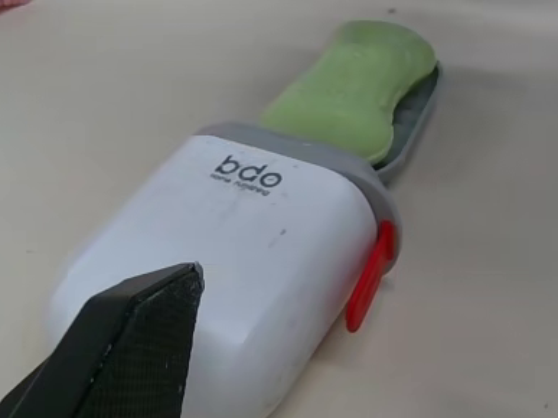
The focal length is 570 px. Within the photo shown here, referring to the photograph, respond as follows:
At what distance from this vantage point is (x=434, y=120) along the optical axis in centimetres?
23.9

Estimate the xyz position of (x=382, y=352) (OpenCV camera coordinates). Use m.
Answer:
(0.029, 0.041, 0.157)

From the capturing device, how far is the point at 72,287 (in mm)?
139

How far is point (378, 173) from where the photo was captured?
203mm

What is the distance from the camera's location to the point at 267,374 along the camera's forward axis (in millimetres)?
125

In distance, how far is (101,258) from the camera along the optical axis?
0.473ft

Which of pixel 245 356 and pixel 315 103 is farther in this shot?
pixel 315 103

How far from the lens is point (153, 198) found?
6.20 inches

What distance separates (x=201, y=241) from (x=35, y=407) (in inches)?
3.18

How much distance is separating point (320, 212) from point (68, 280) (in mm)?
63

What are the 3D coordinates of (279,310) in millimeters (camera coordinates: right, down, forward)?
(0, 23, 129)

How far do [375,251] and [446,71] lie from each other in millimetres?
145

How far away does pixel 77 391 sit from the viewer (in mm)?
64

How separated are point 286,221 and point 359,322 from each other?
34mm

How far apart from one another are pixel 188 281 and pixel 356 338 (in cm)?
7.8

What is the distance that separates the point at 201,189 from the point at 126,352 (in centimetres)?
8.7

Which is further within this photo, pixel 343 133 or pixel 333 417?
pixel 343 133

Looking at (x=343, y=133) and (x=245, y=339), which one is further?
(x=343, y=133)

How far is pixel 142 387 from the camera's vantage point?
76mm

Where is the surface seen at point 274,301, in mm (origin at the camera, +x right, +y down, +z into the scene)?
(-1, 21, 129)

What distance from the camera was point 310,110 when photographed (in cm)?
20.9
